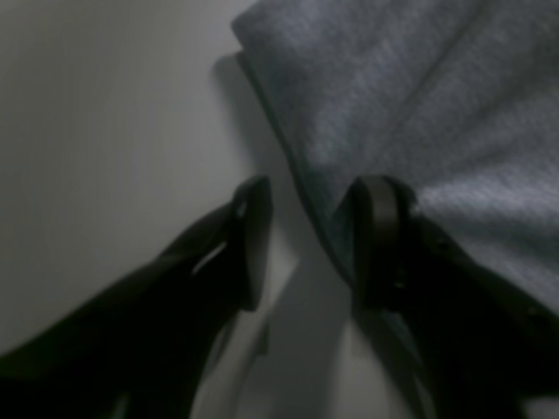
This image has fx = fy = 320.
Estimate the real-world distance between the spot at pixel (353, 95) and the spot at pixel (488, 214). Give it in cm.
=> about 6.4 cm
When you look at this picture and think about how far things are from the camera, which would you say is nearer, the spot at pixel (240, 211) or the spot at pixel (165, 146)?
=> the spot at pixel (240, 211)
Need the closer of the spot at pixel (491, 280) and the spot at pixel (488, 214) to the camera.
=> the spot at pixel (491, 280)
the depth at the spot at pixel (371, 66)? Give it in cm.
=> about 11.3 cm
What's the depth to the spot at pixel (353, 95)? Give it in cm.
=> about 11.3 cm
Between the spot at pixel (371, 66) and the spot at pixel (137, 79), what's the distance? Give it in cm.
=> about 9.1 cm
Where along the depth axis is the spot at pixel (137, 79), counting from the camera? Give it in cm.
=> about 13.3 cm
